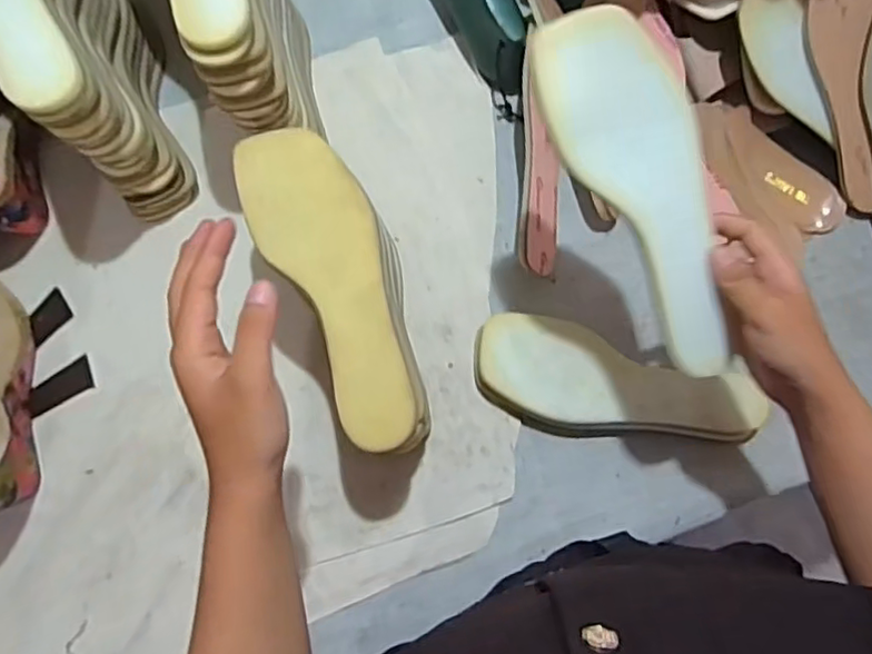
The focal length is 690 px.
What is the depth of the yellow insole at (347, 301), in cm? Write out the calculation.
Endpoints: (267, 131), (417, 447)
Physical span ≈ 24.9 cm
Span in pixels = √((417 - 267)² + (447 - 131)²) = 350 px
Distance = focal length · physical span / span in pixels = 690 · 24.9 / 350 = 49.1 cm
